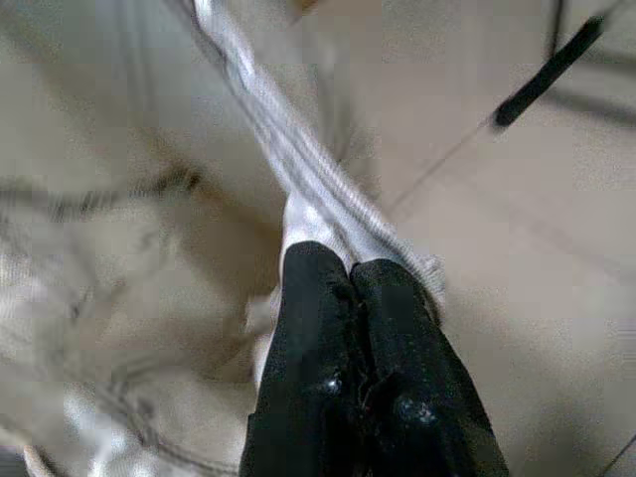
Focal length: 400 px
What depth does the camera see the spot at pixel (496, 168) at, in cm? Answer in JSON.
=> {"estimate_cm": 84.0}
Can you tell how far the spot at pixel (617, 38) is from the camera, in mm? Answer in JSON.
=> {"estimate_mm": 918}
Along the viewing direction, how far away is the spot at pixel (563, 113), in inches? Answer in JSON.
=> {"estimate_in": 33.6}
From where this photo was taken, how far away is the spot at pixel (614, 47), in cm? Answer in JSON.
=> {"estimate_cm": 90.4}
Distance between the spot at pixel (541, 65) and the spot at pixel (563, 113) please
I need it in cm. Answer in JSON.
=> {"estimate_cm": 16.7}
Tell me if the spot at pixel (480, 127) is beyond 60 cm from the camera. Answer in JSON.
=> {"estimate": true}
